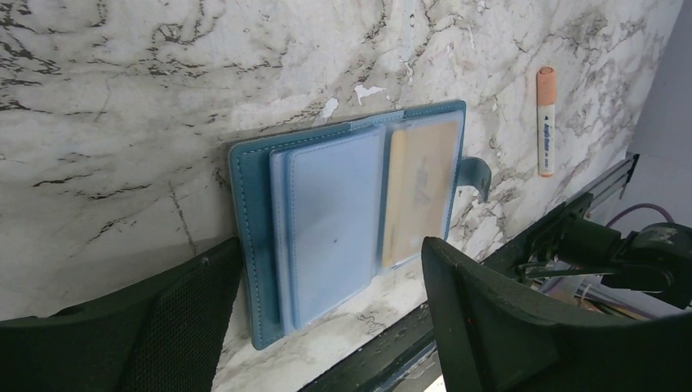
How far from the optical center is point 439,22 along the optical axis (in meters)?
0.185

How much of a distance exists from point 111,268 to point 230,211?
0.045 meters

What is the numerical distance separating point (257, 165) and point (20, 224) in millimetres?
72

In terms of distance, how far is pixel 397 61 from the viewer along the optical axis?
0.175 m

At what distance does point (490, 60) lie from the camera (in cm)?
22.9

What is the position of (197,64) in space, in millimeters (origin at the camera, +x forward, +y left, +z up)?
(116, 50, 45)

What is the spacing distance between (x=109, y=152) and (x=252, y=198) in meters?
0.050

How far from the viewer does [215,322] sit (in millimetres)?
116

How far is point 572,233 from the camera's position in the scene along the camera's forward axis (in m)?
0.444

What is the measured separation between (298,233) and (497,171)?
0.672 ft

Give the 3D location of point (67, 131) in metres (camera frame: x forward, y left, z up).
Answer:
(0.100, 0.081, 0.020)

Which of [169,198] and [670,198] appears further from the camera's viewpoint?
[670,198]

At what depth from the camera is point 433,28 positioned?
0.184 meters

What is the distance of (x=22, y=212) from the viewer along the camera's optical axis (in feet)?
0.328

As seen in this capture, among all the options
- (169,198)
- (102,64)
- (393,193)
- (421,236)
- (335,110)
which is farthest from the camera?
(421,236)

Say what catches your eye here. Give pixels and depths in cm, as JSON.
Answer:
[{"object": "card holder", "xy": [326, 212], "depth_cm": 16.5}, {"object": "gold-tan card", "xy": [416, 188], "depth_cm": 20.9}]

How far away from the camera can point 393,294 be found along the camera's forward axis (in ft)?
0.835

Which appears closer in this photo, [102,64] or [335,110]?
[102,64]
